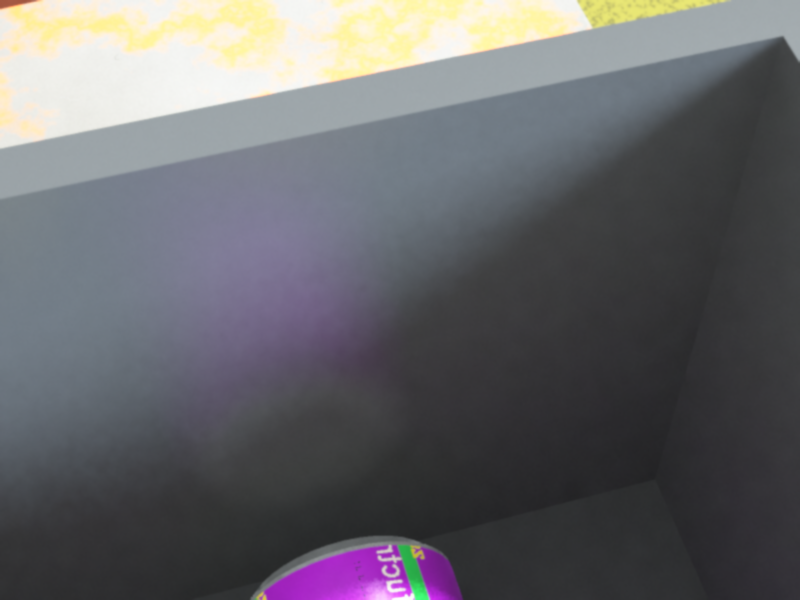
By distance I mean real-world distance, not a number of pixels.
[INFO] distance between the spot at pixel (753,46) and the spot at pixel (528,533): 6.7in
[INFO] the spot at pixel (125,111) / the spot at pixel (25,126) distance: 1.3in
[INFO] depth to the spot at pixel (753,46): 11.5in
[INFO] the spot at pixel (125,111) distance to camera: 20.0in
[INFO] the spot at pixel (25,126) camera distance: 19.9in
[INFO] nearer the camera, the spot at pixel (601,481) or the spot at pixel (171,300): The spot at pixel (171,300)
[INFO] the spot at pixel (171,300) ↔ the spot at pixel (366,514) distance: 4.5in
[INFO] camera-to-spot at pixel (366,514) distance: 15.5in
